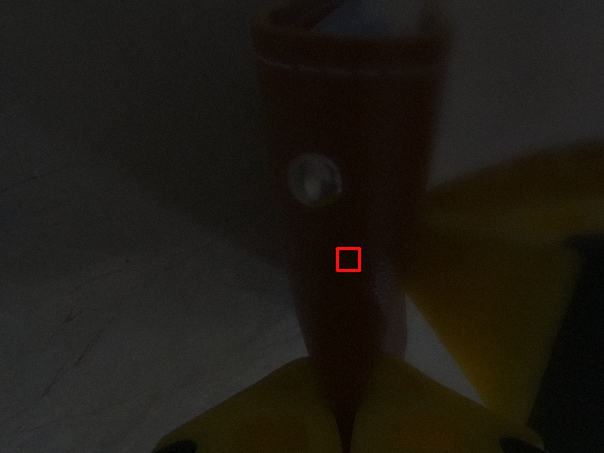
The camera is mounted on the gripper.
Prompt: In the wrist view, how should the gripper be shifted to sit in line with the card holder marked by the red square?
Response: 0.0 centimetres right; 3.9 centimetres up

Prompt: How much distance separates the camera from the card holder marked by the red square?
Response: ~6.2 centimetres

